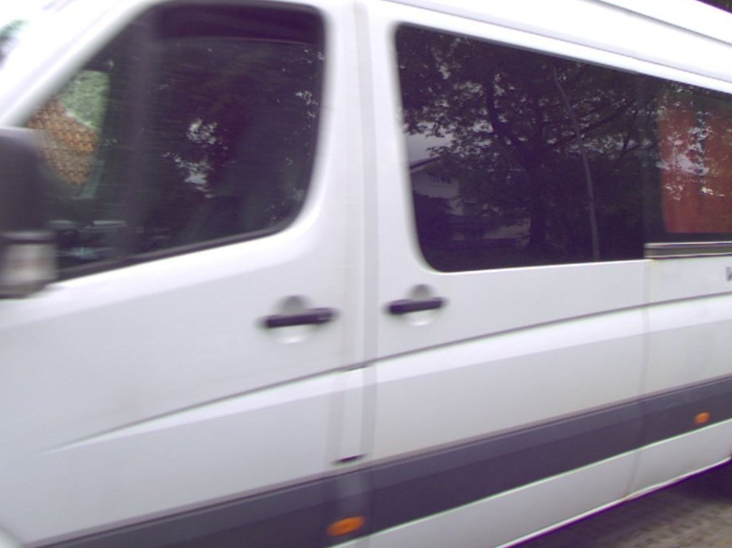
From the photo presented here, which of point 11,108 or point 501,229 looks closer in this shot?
point 11,108

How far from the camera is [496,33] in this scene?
8.88 ft

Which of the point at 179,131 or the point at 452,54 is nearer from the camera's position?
the point at 179,131

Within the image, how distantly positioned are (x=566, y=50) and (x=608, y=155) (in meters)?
0.44

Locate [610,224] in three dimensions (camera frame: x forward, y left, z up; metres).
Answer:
(3.13, -0.97, 0.19)

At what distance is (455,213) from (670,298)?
1.44 meters

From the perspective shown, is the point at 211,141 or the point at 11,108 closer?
the point at 11,108

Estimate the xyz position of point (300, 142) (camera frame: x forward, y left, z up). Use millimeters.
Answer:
(2252, 189, 369)

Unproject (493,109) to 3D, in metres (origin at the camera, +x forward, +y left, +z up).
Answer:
(2.77, -0.46, 0.57)

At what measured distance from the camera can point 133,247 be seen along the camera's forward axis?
6.57ft

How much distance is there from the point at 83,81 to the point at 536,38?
171 cm

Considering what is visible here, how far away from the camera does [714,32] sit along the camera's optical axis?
3.81m

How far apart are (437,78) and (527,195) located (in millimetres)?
511

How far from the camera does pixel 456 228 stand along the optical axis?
2.49 metres

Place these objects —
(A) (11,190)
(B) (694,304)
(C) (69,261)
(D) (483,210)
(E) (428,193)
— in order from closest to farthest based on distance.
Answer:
(A) (11,190)
(C) (69,261)
(E) (428,193)
(D) (483,210)
(B) (694,304)

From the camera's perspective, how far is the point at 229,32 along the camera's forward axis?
210 cm

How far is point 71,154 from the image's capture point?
1.80m

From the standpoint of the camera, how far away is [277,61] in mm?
2162

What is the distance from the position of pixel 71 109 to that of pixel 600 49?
7.11ft

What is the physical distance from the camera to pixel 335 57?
2.32 m

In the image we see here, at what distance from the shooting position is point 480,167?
2.52m

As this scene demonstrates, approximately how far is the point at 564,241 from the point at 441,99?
30.7 inches

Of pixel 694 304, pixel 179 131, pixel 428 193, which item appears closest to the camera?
pixel 179 131
